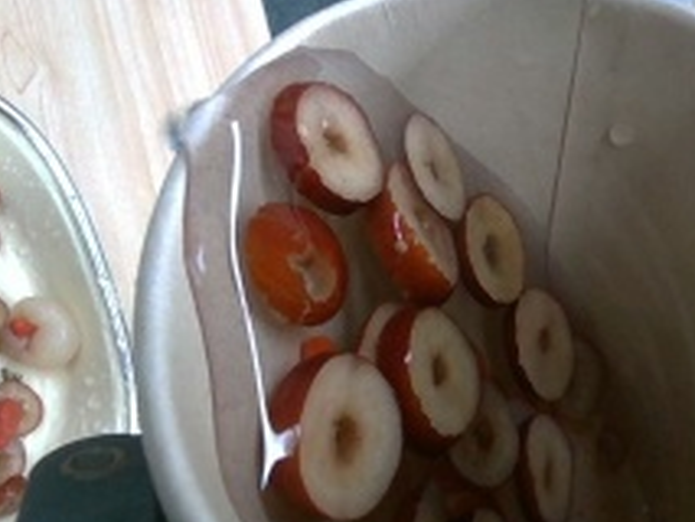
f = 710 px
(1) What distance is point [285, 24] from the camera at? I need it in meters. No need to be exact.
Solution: 1.49 meters
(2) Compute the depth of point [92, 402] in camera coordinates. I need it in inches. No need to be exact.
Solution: 9 inches
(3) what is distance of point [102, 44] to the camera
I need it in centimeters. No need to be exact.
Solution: 41 centimeters
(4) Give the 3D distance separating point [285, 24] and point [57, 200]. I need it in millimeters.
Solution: 1348 millimeters
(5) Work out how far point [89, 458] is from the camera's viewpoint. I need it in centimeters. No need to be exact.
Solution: 7 centimeters
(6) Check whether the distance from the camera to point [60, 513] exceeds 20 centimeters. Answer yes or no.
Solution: no
